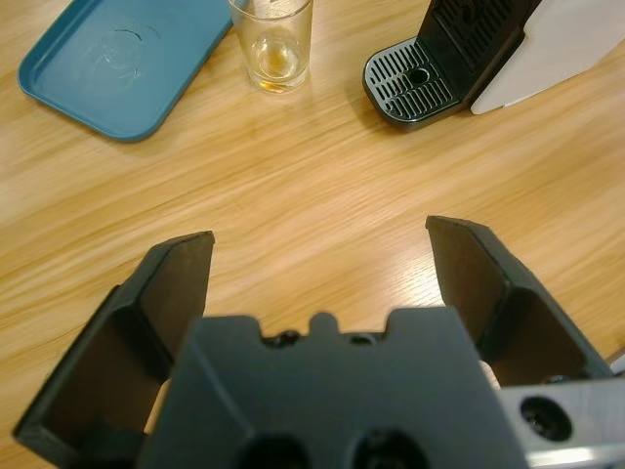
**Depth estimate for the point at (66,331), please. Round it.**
The point at (66,331) sits about 26cm away.

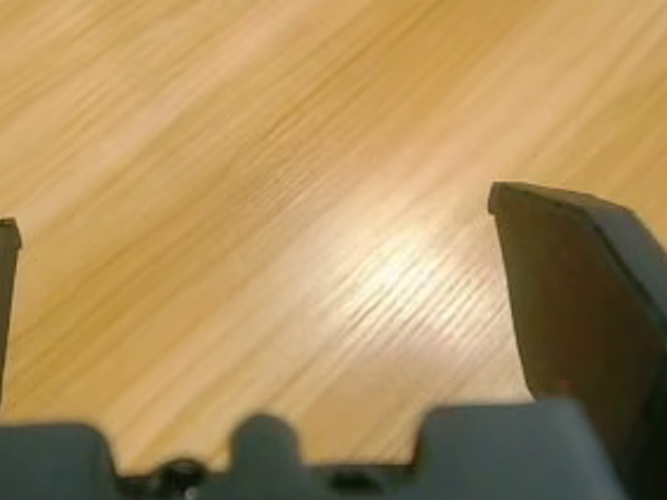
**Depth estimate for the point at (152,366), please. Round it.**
The point at (152,366) sits about 28cm away.

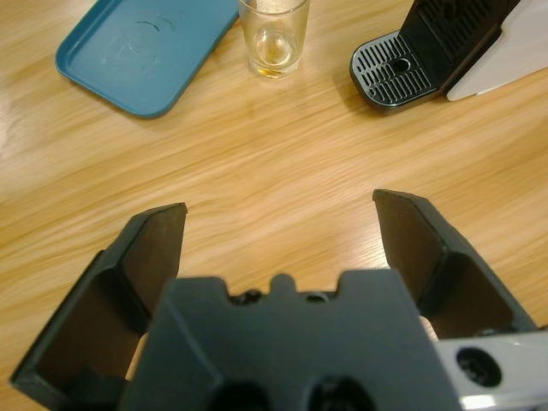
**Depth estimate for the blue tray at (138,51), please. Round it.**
The blue tray at (138,51) sits about 31cm away.

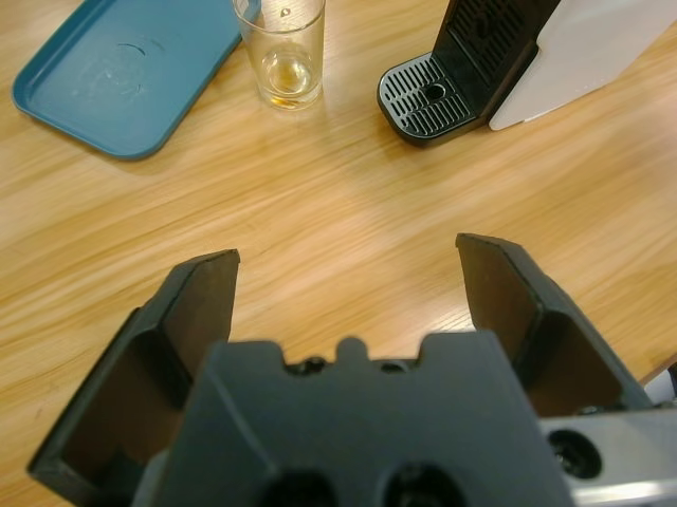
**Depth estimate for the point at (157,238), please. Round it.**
The point at (157,238) sits about 28cm away.

